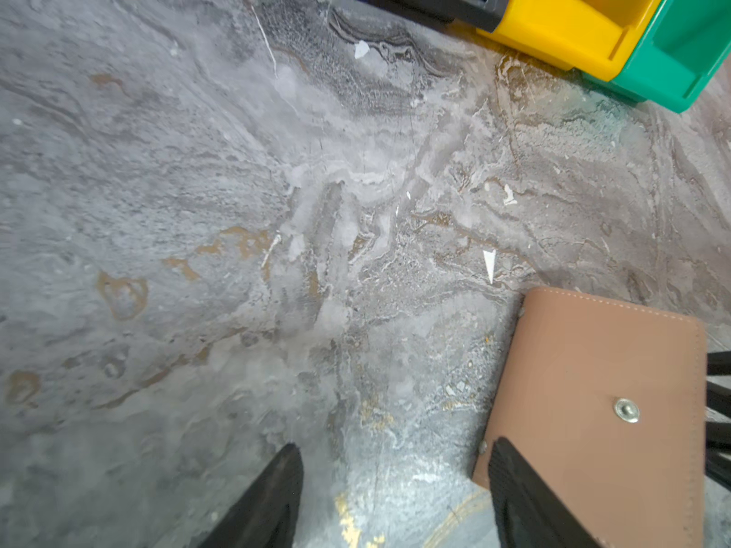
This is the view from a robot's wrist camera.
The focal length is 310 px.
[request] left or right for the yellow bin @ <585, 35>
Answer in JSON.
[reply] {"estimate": "right"}
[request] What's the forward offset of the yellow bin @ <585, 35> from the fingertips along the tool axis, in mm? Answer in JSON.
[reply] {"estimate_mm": 187}
